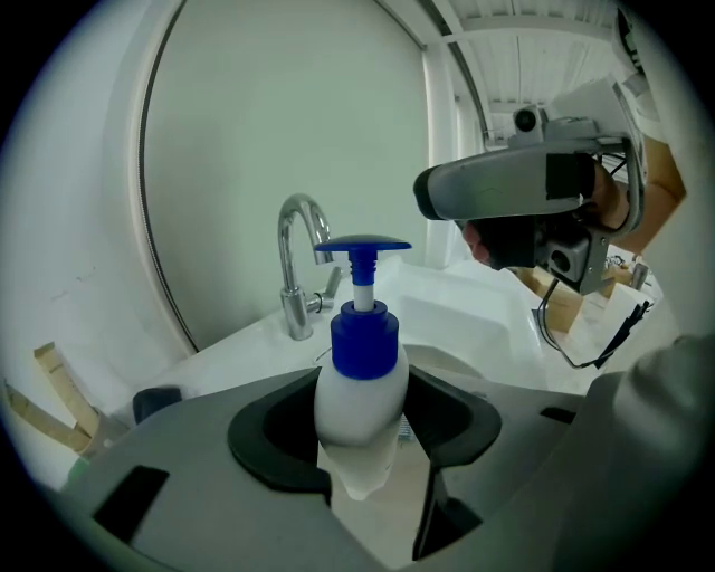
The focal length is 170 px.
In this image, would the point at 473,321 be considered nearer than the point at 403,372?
No

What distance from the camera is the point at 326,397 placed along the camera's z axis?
0.07m

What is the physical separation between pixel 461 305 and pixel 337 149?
0.65 meters

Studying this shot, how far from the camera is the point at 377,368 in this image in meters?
0.07

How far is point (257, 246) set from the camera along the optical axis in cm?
40.3

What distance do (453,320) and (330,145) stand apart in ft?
2.17

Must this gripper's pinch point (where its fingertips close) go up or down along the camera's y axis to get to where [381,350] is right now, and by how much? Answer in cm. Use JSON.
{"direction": "up", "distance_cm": 2.6}

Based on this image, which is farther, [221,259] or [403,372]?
[221,259]

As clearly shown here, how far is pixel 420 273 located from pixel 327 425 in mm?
622

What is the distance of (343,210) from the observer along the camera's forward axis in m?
0.59

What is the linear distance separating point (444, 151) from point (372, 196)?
880 millimetres

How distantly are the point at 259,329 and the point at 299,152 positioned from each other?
49.0 cm

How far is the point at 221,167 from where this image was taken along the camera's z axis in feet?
0.91

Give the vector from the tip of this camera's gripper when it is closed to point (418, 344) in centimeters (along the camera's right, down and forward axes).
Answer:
(13.0, 9.4, 27.8)

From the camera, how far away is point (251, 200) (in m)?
0.36

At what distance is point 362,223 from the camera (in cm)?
69.0

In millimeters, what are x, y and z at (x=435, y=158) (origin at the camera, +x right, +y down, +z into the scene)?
(554, -957, 1042)

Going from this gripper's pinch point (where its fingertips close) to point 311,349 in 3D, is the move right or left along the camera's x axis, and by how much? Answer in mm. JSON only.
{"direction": "left", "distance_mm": 106}

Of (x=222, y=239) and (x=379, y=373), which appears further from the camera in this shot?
(x=222, y=239)

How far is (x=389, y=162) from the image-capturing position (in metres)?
0.72

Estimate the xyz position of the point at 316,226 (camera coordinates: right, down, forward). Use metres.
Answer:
(-0.046, -0.059, 0.163)

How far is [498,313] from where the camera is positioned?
37.9 cm

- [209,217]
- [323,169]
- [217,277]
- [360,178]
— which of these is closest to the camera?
[209,217]

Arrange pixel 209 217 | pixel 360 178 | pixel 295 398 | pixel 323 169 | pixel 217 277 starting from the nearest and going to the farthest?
pixel 295 398 → pixel 209 217 → pixel 217 277 → pixel 323 169 → pixel 360 178

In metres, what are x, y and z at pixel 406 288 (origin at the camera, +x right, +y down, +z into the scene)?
(0.146, 0.014, 0.546)

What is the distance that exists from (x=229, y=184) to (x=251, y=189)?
0.06 m

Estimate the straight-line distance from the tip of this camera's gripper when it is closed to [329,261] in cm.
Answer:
10.4
